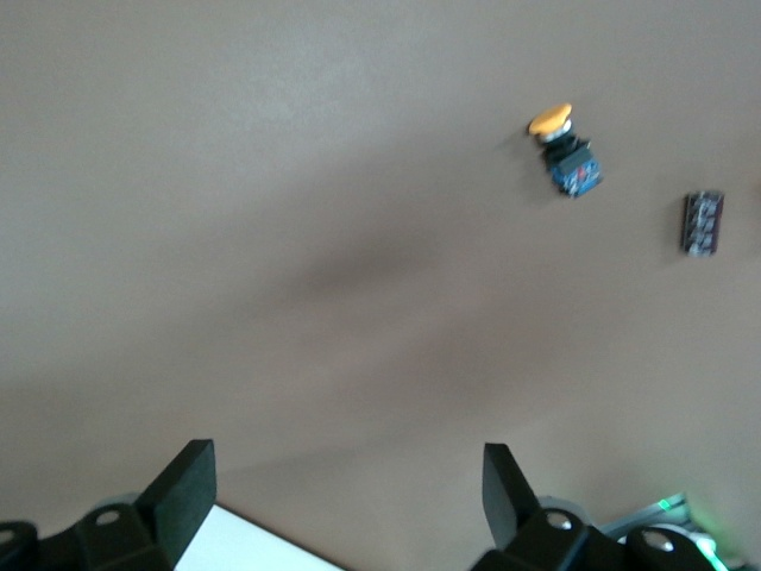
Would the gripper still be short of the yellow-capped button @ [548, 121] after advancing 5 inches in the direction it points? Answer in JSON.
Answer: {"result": true}
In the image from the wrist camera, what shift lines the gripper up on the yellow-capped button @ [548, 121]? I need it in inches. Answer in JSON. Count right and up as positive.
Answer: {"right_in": 6.4, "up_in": 7.0}
